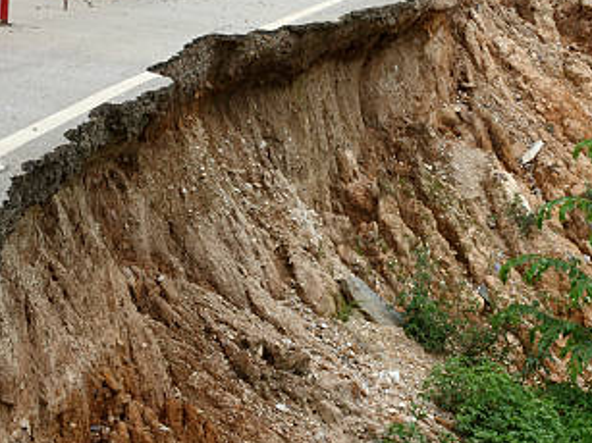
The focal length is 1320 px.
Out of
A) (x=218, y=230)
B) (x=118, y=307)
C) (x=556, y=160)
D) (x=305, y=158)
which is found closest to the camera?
(x=118, y=307)

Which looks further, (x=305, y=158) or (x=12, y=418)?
(x=305, y=158)

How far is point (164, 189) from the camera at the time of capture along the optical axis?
7.69m

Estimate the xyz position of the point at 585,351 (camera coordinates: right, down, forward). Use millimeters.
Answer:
(1849, 832, 8412)

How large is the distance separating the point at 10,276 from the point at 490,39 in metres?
9.71

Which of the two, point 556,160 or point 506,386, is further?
point 556,160

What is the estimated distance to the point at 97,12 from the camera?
11101 mm

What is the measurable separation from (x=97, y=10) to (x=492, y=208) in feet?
12.9

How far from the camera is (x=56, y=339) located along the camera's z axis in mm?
5648

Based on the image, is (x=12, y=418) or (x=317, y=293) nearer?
(x=12, y=418)

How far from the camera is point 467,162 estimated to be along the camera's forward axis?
1214 centimetres

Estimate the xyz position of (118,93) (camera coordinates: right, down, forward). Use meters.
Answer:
(-1.02, -0.74, 7.60)

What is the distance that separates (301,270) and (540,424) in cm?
185

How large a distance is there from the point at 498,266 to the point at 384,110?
1.76m

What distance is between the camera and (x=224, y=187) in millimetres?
8518

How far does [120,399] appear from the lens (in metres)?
5.81

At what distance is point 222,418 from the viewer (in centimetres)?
654

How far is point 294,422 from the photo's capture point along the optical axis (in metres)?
7.02

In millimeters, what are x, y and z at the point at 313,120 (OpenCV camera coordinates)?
(139, -810, 10519)

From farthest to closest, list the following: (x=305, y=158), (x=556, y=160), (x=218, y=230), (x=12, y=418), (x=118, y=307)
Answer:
(x=556, y=160), (x=305, y=158), (x=218, y=230), (x=118, y=307), (x=12, y=418)

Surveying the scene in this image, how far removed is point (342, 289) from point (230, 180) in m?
1.13

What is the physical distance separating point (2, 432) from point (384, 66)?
7.65m

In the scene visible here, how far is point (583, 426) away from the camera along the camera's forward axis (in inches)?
327
